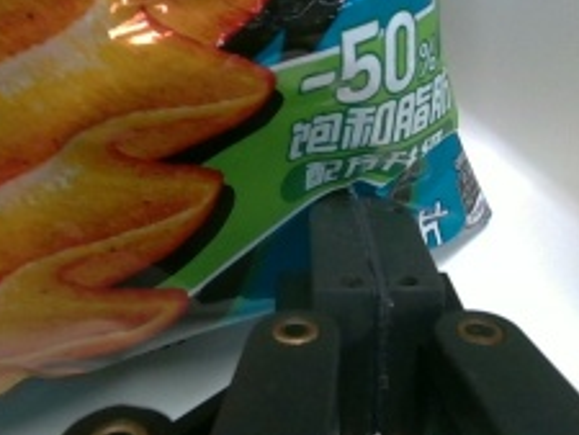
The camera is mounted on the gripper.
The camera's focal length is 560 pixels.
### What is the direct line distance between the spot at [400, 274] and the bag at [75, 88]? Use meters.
0.052 meters.

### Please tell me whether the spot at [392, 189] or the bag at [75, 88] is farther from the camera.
The spot at [392, 189].

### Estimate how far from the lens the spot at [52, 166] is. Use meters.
0.079 meters.

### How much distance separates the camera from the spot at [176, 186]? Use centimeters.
8.9 centimeters.

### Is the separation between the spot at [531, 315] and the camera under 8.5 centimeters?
Nope.

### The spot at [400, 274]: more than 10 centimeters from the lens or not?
Nope.

